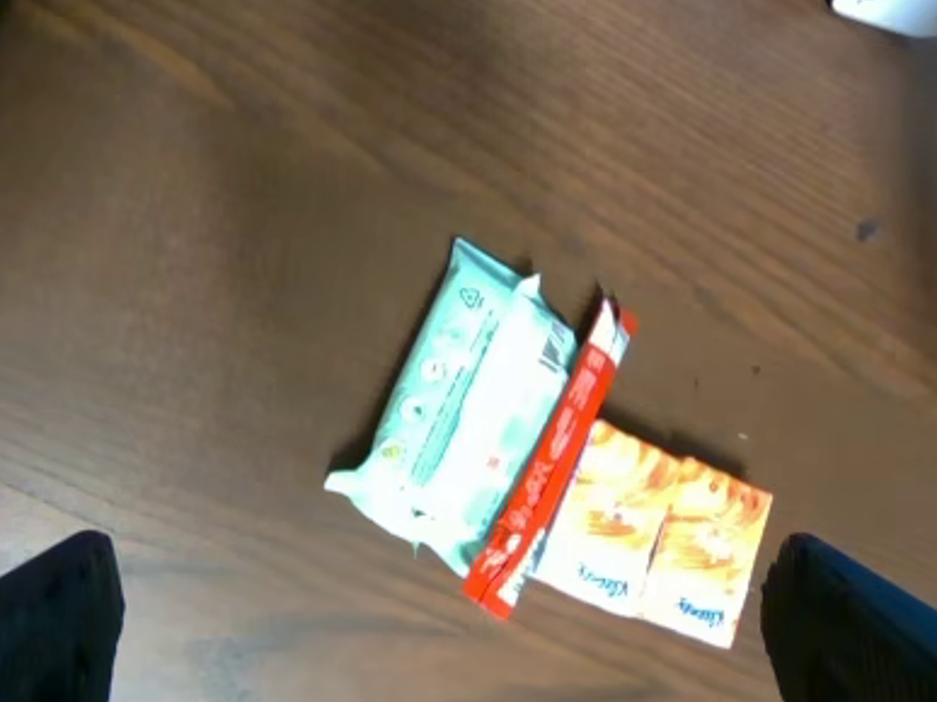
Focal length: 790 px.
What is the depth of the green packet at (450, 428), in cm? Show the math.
Actual size ≈ 12.8 cm
Edges: (394, 533), (531, 277)
Size in pixels = √((531 - 394)² + (533 - 277)²) = 290 px
Distance from the camera = focal length × actual size / size in pixels = 790 × 12.8 / 290 = 34.9 cm
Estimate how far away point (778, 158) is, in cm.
43.0
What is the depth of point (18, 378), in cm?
30.3
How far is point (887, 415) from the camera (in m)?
0.435
